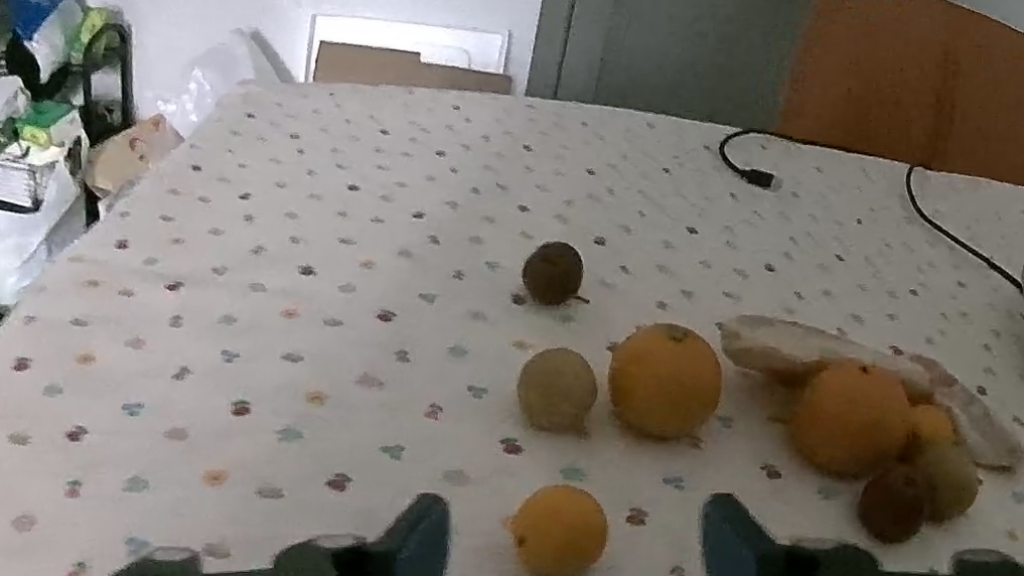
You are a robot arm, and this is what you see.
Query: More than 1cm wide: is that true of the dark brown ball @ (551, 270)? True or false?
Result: true
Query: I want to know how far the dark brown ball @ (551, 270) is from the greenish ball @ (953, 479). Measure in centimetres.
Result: 17.2cm
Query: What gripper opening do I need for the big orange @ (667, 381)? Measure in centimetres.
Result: 3.8cm
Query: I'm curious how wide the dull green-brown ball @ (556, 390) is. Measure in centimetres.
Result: 2.6cm
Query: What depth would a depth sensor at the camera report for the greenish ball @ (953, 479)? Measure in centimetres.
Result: 23.1cm
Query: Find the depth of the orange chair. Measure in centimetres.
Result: 78.0cm
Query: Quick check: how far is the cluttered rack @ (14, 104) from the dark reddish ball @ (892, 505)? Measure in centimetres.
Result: 184.2cm
